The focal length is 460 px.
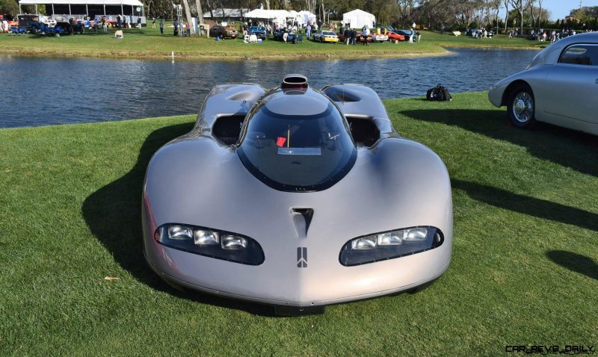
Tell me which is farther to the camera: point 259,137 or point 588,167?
point 588,167

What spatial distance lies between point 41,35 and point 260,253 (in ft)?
144

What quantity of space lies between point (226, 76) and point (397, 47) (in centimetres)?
2543

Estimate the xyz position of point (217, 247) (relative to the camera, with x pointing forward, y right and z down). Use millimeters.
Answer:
(2828, -502, 428)

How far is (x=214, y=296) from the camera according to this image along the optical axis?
9.50 ft

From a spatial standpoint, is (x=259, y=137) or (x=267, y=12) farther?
(x=267, y=12)

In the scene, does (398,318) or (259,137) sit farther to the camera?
(259,137)

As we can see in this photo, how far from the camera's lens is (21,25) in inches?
1640

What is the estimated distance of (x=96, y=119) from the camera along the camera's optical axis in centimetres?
1162

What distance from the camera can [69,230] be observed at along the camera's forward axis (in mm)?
3979

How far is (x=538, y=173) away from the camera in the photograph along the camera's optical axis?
5816 mm

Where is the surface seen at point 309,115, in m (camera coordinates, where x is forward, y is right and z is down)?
(3.98, 0.09, -0.55)

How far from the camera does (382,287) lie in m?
2.75

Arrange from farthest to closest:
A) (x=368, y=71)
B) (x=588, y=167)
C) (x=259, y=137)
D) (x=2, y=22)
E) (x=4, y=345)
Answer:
1. (x=2, y=22)
2. (x=368, y=71)
3. (x=588, y=167)
4. (x=259, y=137)
5. (x=4, y=345)

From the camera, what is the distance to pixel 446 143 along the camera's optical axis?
6.93 m

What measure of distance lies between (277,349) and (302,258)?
542mm

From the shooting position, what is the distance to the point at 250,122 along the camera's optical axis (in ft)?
13.4

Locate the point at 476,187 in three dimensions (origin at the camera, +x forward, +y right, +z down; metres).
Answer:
(5.32, 2.07, 0.10)

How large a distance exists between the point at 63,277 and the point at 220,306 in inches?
47.0

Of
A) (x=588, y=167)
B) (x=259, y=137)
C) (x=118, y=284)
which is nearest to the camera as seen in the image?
(x=118, y=284)

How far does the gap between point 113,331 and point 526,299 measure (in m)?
2.73

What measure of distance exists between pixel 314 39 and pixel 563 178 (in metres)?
41.9

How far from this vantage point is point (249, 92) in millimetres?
6035
